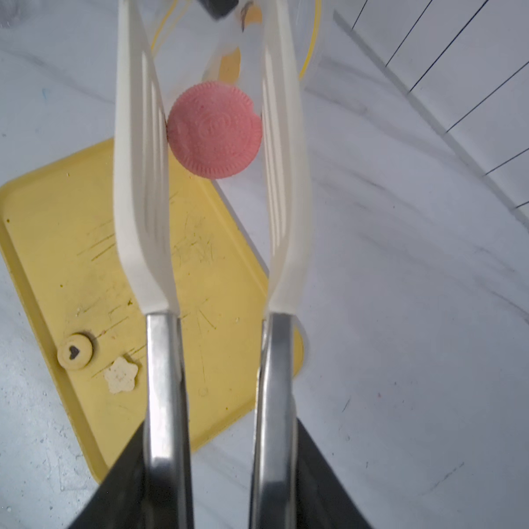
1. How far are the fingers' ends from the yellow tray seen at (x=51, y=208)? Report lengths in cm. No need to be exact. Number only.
30
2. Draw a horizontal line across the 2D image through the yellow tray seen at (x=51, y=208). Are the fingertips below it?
yes
